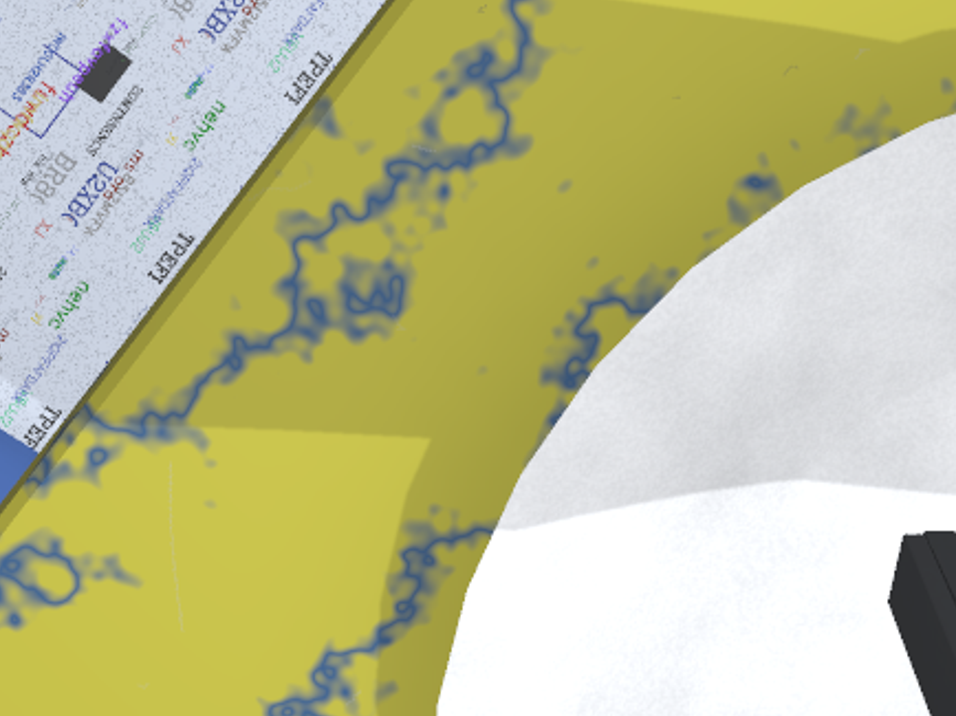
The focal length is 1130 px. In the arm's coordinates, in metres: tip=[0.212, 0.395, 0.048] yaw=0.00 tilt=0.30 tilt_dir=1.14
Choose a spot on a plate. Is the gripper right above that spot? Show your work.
Plate: pixel (857, 426)
Where the gripper would land: (369, 265)
Offset right in the picture ≈ 0.080 m
Offset up in the picture ≈ -0.029 m
Picture right, in the arm's axes = (cos(yaw), sin(yaw)) = (cos(0.00), sin(0.00)) = (1.000, 0.000)
Picture up, in the arm's axes = (-sin(yaw), cos(yaw)) = (0.000, 1.000)
Move = offset right × picture right + offset up × picture up = 0.080 × (1.000, 0.000) + (-0.029) × (0.000, 1.000) = (0.080, -0.029) m
New position = tip + move = (0.212, 0.395) + (0.080, -0.029) = (0.292, 0.366) m
Distance to move = √(0.080² + (-0.029)²) = 0.085 m
Lined up (within 0.02 m)? 0.085 ≥ 0.02, so no
